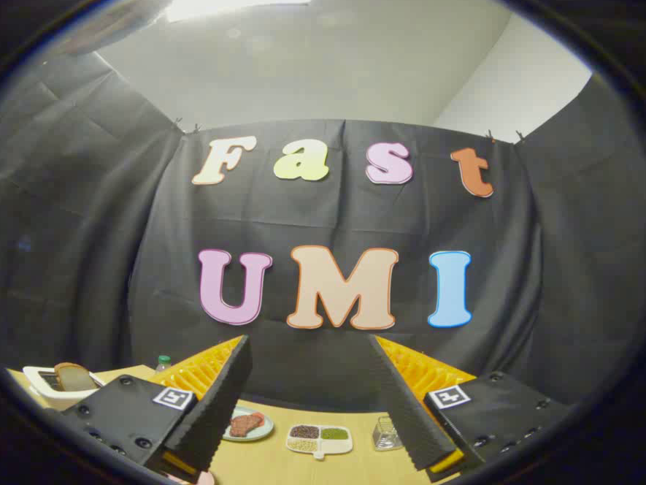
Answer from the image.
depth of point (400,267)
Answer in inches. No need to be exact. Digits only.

31

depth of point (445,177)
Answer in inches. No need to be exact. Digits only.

37

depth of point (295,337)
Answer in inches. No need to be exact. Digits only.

29

